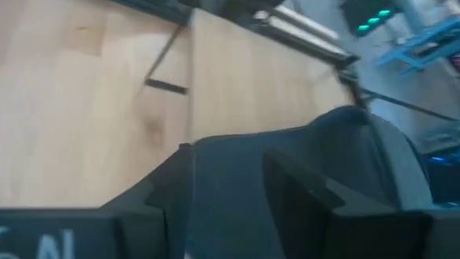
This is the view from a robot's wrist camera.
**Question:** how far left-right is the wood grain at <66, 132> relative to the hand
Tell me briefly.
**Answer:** Approximately 6.5 inches to the left.

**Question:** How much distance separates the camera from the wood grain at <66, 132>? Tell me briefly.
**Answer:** The depth is 11.0 inches.

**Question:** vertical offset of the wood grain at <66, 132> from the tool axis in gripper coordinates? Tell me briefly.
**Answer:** Move the gripper 2.3 inches down.

